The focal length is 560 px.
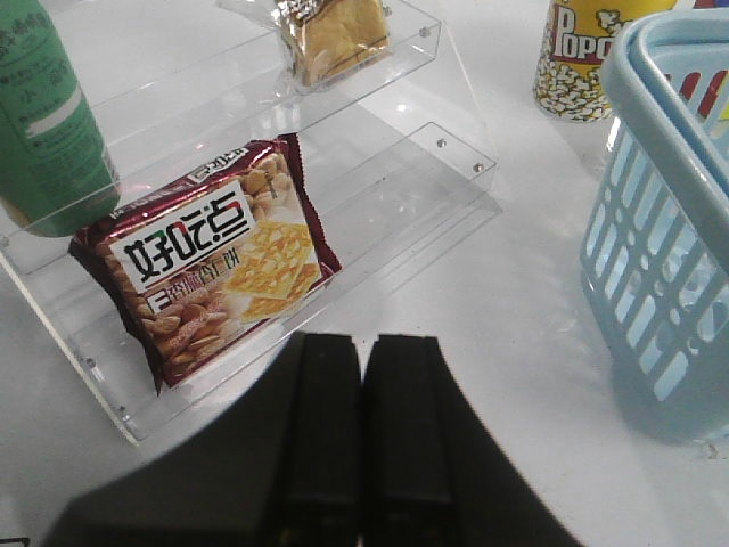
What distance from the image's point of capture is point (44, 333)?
15.91 inches

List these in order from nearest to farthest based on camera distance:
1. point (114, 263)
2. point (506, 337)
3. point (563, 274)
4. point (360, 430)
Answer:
point (360, 430)
point (114, 263)
point (506, 337)
point (563, 274)

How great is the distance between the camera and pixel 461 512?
0.069 m

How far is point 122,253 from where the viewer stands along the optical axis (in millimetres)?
301

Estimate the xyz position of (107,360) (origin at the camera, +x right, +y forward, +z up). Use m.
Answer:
(-0.178, 0.389, -0.078)

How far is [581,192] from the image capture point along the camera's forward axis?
0.500 meters

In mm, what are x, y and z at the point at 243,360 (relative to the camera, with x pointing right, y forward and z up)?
(-84, 387, -78)

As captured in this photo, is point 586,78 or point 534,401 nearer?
point 534,401

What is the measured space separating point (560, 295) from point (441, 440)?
1.225 feet

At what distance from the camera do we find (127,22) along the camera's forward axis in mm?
689

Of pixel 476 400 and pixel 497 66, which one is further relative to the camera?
pixel 497 66

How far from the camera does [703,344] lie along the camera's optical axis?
0.290 metres

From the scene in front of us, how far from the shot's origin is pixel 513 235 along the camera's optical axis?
18.37 inches

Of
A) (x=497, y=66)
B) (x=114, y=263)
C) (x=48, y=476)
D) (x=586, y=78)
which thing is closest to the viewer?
(x=114, y=263)

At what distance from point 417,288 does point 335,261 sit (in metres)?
0.068

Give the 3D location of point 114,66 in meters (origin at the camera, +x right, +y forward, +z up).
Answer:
(-0.279, 0.627, 0.202)

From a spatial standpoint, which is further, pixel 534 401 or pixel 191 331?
pixel 534 401

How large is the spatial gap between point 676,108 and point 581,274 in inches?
7.34

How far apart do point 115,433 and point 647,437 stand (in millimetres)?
338

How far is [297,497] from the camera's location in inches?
2.77

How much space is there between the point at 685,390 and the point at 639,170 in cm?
12.6

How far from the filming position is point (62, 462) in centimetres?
34.6
